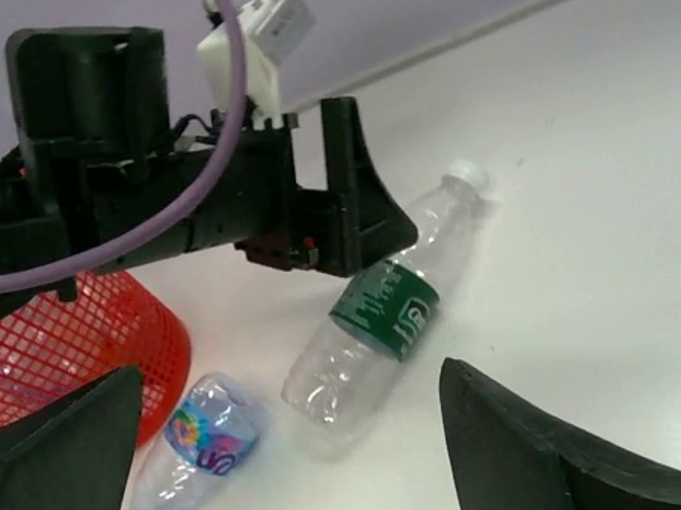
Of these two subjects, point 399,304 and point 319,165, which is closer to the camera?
point 399,304

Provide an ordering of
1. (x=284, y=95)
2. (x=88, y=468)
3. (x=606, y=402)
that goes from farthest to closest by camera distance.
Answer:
1. (x=284, y=95)
2. (x=606, y=402)
3. (x=88, y=468)

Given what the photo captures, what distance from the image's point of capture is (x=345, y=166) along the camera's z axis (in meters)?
0.331

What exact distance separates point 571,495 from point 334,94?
0.701 meters

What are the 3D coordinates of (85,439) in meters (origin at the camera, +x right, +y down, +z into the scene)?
(-0.048, 0.035, 0.108)

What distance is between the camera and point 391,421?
16.68 inches

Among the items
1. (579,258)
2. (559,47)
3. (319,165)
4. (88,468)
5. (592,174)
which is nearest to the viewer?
(88,468)

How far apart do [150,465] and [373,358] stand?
0.206 meters

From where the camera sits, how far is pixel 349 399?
0.443 metres

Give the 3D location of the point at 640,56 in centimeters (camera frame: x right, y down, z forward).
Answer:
(23.4, -15.4, 48.7)

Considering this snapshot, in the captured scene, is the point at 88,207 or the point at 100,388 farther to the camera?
the point at 88,207

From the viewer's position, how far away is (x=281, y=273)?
58.9 centimetres

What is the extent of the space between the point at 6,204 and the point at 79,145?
4.0 cm

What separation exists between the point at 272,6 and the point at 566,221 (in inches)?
9.95

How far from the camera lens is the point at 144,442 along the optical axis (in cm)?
55.5

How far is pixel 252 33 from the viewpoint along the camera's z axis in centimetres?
31.6

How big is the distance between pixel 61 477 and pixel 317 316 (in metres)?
0.432

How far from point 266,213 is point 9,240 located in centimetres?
13.8

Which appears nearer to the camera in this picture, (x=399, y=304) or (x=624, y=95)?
(x=399, y=304)

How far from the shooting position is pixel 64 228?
0.260 meters

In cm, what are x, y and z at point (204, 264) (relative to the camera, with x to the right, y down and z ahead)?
(-15.6, 1.2, 67.9)

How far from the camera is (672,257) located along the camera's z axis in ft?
1.245

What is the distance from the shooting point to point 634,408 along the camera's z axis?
341 mm
